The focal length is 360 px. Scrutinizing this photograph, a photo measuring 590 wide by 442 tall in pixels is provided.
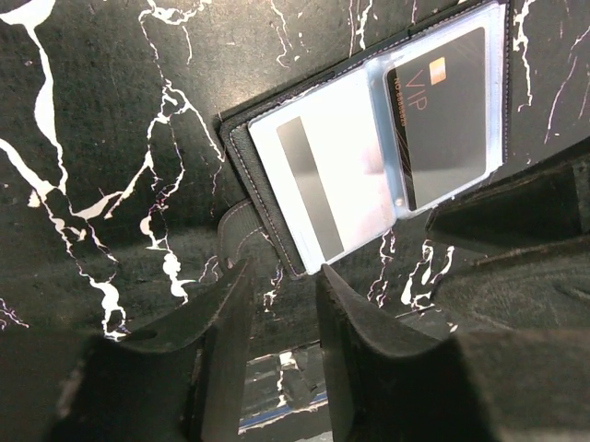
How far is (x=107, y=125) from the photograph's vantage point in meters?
0.143

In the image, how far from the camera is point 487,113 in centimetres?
19.7

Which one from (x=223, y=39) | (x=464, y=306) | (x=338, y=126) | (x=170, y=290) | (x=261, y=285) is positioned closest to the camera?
(x=464, y=306)

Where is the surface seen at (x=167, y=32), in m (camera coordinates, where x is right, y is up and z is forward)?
(-0.046, 0.072, 0.135)

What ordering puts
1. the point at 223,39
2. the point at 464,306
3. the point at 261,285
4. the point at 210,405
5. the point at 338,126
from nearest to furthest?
the point at 210,405
the point at 464,306
the point at 223,39
the point at 338,126
the point at 261,285

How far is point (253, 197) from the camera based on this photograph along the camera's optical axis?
0.182 metres

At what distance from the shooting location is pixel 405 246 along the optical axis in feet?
0.798

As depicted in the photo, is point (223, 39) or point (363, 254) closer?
point (223, 39)

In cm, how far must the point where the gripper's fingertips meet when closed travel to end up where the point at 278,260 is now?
6.0

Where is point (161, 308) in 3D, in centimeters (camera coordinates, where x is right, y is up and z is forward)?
(-6.9, -4.6, 19.5)

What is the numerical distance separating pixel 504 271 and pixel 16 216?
7.16 inches

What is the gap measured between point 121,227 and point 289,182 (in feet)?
0.264

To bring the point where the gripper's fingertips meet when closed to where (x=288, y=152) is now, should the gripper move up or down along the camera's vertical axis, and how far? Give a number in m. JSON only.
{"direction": "up", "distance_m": 0.052}

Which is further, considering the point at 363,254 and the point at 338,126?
the point at 363,254

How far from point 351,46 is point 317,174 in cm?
6.0

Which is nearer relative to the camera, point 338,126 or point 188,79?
point 188,79

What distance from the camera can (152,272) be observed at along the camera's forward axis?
0.597ft

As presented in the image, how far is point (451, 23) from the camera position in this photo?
169 mm

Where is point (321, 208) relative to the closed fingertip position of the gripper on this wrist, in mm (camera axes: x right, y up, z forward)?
(19, 27, 39)

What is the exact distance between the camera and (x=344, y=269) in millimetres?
231

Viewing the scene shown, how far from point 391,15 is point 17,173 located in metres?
0.172

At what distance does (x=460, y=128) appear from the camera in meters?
0.195

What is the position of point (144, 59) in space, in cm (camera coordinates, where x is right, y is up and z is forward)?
(-5.5, 6.2, 13.6)

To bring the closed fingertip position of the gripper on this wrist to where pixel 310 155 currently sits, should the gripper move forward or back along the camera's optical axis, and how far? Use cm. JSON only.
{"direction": "forward", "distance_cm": 2.2}

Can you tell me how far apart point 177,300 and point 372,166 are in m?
0.127

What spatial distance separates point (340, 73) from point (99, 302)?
16.2 centimetres

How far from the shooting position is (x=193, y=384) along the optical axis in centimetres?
6.0
